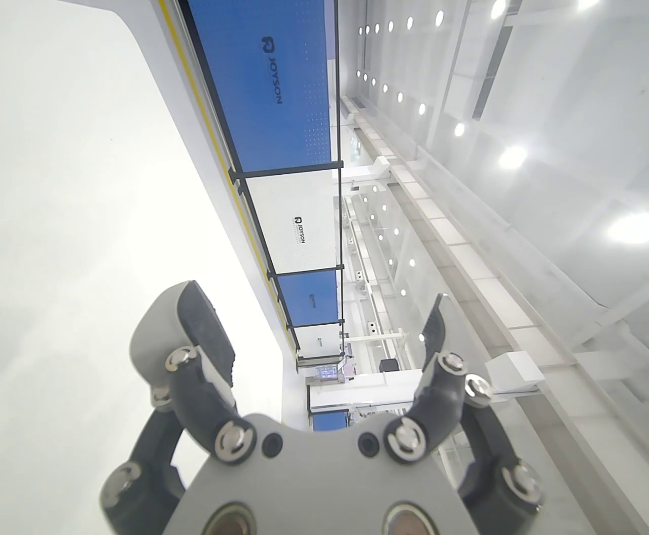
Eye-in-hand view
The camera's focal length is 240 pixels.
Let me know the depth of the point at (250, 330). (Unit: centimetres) Estimated at 63 centimetres.
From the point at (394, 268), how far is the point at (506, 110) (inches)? ~140 inches
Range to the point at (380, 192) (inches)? 238 inches, roughly.
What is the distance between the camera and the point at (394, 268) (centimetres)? I'd say 586 centimetres.
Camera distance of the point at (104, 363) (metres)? Its depth is about 0.21 metres.
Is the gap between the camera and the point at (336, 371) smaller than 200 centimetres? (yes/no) no
